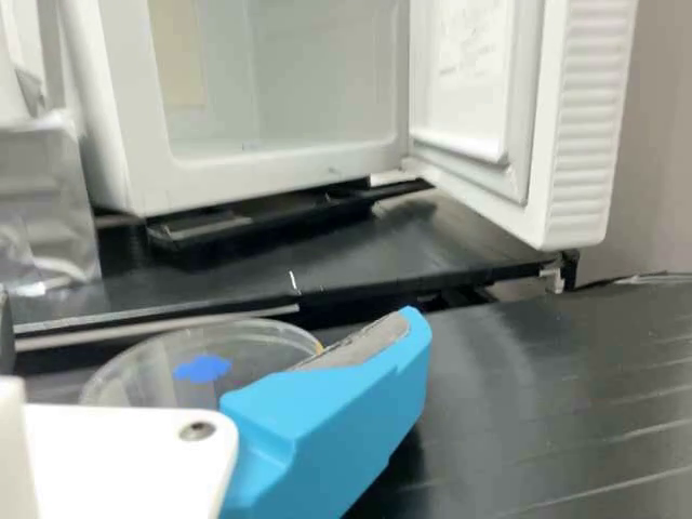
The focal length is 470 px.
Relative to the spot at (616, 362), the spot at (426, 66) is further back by 26.2 cm.
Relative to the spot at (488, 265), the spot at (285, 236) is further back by 8.8 cm.
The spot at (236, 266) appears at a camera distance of 35.9 cm.
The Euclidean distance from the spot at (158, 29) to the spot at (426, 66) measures 24.2 cm.
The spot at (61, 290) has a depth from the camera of 33.3 cm.
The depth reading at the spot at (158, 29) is 36.9 cm.
